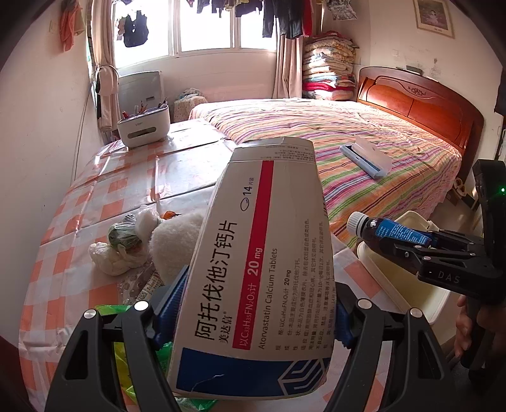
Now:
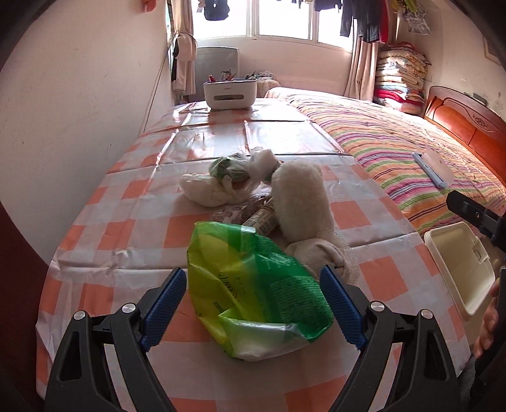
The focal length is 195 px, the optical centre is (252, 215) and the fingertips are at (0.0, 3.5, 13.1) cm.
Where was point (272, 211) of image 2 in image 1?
[159, 279]
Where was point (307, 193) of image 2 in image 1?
[180, 260]
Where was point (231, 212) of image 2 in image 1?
[128, 283]
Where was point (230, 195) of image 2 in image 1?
[128, 261]
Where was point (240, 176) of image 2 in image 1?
[132, 241]
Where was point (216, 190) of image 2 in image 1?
[115, 260]
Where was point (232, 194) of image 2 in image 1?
[131, 260]
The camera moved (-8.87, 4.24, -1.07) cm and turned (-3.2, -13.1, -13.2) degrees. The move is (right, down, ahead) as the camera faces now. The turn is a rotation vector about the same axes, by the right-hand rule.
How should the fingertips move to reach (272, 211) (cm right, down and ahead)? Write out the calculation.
Match in image 1: (159, 279)
Lens distortion: too large to triangulate
Depth by eye ~ 22.2 cm
Right of the camera = (x - centre x) * depth / focal length = (272 - 252) * 22.2 / 195 = 2.3 cm
Down from the camera = (y - centre y) * depth / focal length = (211 - 215) * 22.2 / 195 = -0.5 cm
From the fingertips = (right, down, depth) - fingertips = (2.3, -0.5, 22.2) - (0.0, 3.5, 13.1) = (2.3, -4.0, 9.1) cm
Is that point where the fingertips would close? no
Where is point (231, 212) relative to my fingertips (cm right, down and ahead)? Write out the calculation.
Match in image 1: (128, 283)
Lens distortion: too large to triangulate
Depth by eye ~ 23.1 cm
Right of the camera = (x - centre x) * depth / focal length = (231 - 252) * 23.1 / 195 = -2.5 cm
Down from the camera = (y - centre y) * depth / focal length = (212 - 215) * 23.1 / 195 = -0.4 cm
From the fingertips = (right, down, depth) - fingertips = (-2.5, -0.4, 23.1) - (0.0, 3.5, 13.1) = (-2.5, -3.9, 10.0) cm
Is that point where the fingertips would close? no
